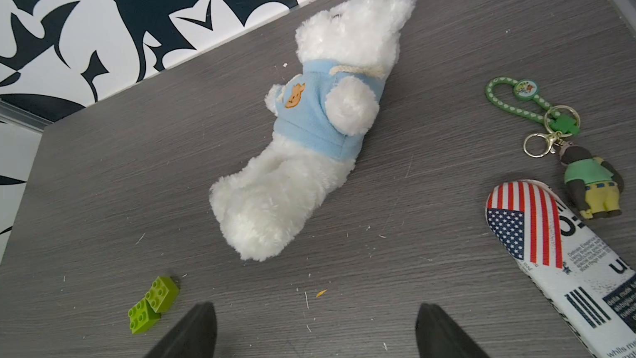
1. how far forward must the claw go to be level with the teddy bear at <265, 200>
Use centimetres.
13.3 centimetres
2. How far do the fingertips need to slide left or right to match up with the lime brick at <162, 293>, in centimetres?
21.8 centimetres left
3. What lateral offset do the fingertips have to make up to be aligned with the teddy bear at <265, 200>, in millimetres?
49 millimetres left
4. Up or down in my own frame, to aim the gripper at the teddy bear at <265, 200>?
Down
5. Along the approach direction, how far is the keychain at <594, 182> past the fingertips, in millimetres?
144 millimetres
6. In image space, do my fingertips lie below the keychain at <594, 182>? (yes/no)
Yes
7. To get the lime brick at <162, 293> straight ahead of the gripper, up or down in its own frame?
Down
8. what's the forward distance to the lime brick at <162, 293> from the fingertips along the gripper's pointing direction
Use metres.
0.200 metres
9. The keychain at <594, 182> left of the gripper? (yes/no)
No
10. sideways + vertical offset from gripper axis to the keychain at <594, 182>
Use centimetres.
23.2 centimetres right, 3.6 centimetres down
